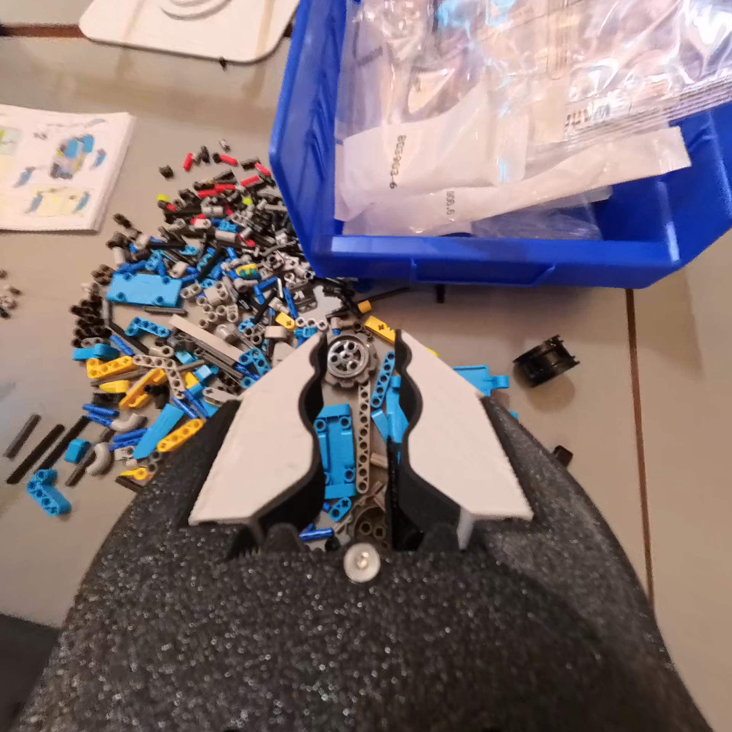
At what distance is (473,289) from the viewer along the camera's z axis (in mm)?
222

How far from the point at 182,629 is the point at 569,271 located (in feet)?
0.69

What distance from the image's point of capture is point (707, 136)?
0.15m

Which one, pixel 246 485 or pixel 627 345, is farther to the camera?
pixel 627 345

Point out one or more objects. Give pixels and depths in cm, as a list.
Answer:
- black wheel hub (544, 364): 17.9 cm
- blue bin (495, 261): 17.2 cm
- grey gear wheel (348, 360): 20.2 cm
- grey beam (363, 436): 19.9 cm

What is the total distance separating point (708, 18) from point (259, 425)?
24.8cm

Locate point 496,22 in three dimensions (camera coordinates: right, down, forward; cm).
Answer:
(6.7, -17.7, 15.8)

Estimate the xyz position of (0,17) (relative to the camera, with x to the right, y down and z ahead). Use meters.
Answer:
(-0.408, -0.390, 0.343)

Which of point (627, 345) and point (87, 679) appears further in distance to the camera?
point (627, 345)

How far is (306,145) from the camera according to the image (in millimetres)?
163

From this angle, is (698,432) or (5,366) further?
(5,366)

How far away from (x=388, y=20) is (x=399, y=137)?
0.268ft

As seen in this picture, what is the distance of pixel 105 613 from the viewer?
4.9 centimetres

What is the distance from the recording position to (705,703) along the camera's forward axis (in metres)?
0.15

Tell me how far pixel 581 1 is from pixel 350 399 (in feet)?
0.76

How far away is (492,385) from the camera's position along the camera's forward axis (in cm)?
19.3

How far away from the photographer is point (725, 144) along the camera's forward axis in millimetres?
145

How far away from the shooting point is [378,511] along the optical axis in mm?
180
